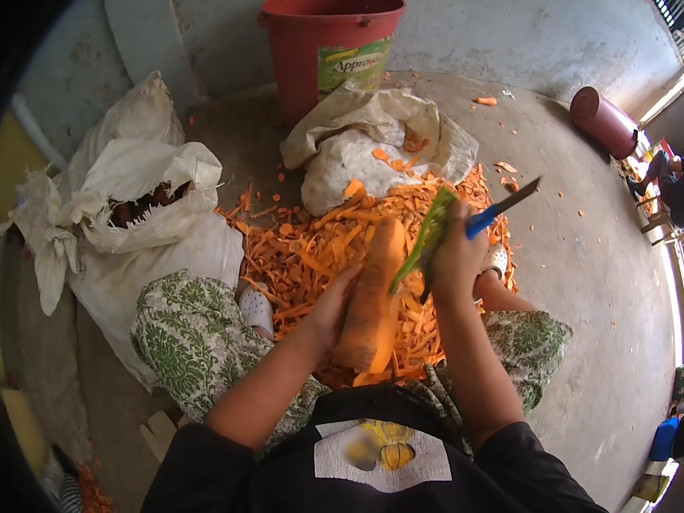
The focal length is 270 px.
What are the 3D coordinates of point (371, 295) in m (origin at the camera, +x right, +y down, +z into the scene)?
(0.033, 0.044, 0.296)

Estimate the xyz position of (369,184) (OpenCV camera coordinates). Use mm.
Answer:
(75, -201, 718)

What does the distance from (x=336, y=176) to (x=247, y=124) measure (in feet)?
1.768

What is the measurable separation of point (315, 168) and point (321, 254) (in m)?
0.263

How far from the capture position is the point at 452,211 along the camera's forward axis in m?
0.250

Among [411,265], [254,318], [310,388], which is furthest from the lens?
[254,318]

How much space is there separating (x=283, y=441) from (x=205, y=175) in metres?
0.417

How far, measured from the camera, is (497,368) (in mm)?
241

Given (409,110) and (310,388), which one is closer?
(310,388)

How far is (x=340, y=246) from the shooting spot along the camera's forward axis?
2.145ft

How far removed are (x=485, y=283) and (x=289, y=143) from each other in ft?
2.537

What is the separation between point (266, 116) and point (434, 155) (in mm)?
678

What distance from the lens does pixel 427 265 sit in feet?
0.877

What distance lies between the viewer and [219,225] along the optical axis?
603 mm

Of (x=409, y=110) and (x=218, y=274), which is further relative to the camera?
(x=409, y=110)

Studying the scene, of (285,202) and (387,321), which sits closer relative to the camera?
(387,321)

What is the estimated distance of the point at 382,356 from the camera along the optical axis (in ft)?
0.921

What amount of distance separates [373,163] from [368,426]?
0.704 meters

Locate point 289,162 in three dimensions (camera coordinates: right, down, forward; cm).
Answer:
(-17.6, -30.4, 81.6)

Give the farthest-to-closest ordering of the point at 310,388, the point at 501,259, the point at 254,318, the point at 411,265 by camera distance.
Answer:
the point at 501,259 > the point at 254,318 > the point at 310,388 > the point at 411,265

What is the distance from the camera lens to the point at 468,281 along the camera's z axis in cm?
24.1

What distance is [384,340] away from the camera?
28.3cm

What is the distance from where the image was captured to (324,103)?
73.5 centimetres
